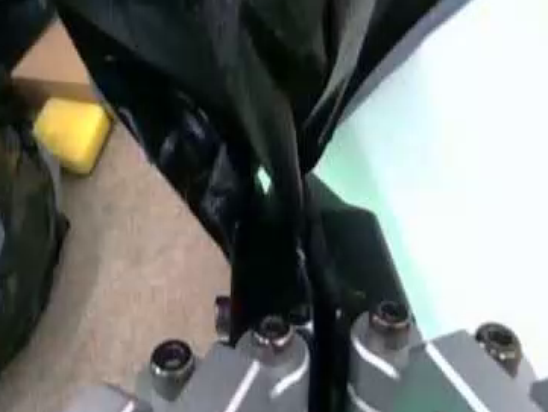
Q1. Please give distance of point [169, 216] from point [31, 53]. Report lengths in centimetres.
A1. 29.8 cm

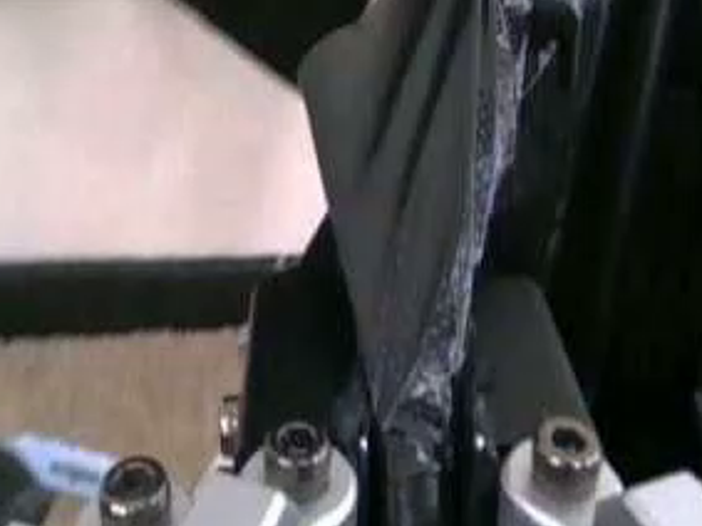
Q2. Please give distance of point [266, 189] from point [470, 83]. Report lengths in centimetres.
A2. 46.0 cm

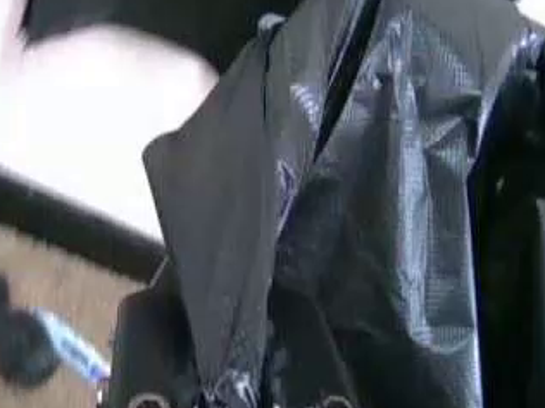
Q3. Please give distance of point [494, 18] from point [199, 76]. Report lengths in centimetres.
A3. 33.5 cm

